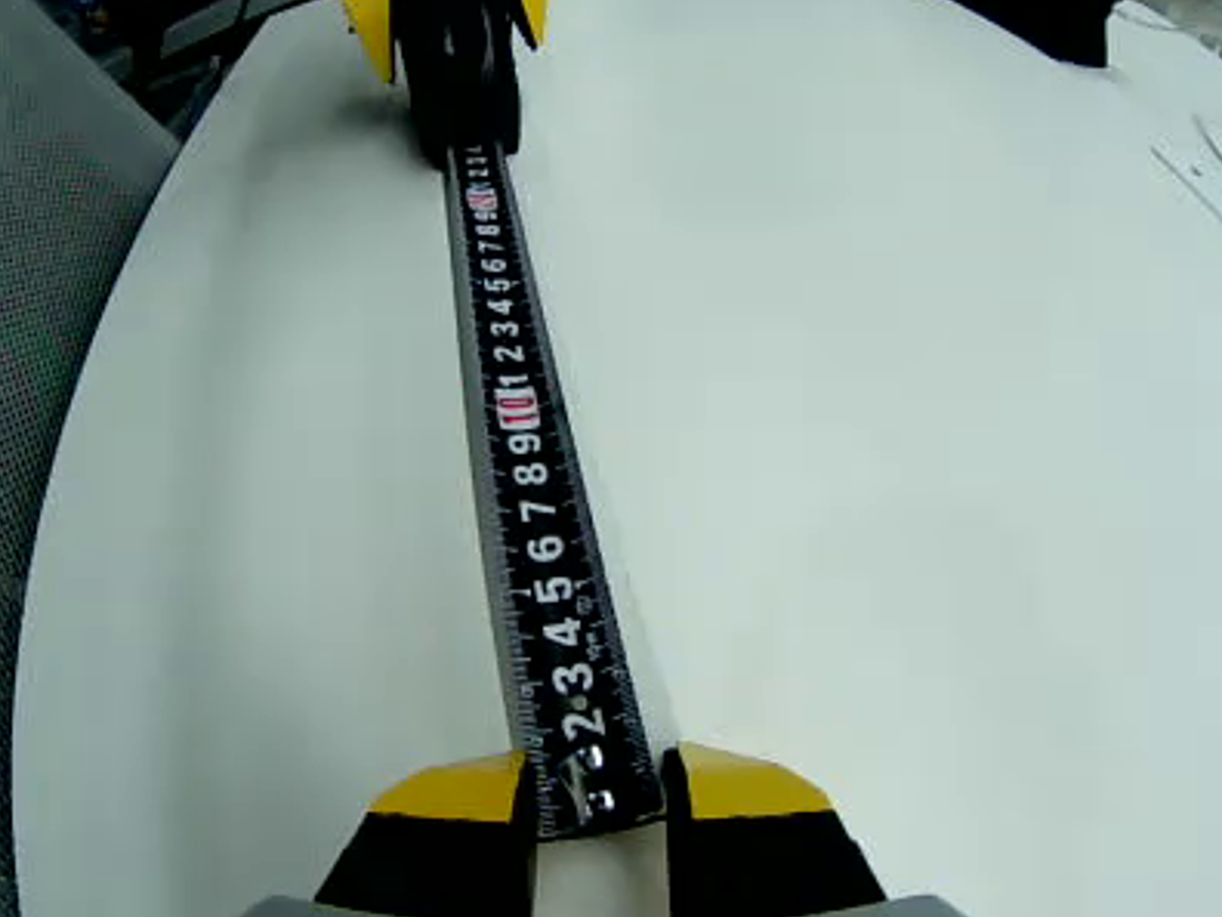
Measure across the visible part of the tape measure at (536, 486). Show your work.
True size: about 2.6 cm
Endpoints: (475, 502), (580, 476)
Size in pixels = sqrt((580 - 475)^2 + (502 - 476)^2) = 108 px
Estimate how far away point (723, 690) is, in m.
0.133
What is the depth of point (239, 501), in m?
0.170
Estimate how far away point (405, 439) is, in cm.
17.7
